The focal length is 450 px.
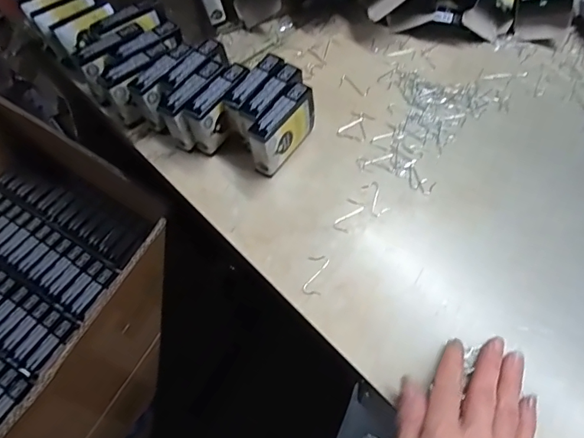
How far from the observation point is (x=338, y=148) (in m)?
0.44

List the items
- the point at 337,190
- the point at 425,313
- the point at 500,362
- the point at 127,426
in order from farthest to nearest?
the point at 127,426 > the point at 337,190 > the point at 425,313 > the point at 500,362

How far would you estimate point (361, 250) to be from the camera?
0.38 m

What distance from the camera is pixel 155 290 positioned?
49.9 cm

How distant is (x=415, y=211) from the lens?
0.40 metres

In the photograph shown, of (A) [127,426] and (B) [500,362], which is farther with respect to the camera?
(A) [127,426]

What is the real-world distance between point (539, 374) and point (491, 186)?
0.563ft

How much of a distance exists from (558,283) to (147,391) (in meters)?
0.49

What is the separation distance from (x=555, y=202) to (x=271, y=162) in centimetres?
26.2

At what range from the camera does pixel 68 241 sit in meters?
0.60

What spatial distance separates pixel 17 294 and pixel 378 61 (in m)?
0.51

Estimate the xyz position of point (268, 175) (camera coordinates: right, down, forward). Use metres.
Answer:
(-0.021, -0.041, 0.423)

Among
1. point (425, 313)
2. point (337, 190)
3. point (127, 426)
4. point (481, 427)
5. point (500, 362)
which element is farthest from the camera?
point (127, 426)

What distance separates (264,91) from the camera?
40.4cm

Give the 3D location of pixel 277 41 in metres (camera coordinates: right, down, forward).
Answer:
(-0.016, -0.204, 0.521)

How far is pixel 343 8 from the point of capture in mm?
527

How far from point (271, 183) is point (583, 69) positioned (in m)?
0.36

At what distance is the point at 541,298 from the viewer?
35.0 centimetres

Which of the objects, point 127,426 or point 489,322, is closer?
point 489,322

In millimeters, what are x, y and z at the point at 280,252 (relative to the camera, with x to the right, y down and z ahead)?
(-10, 28, 388)

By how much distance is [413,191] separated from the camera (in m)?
0.41

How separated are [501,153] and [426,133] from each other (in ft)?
0.24
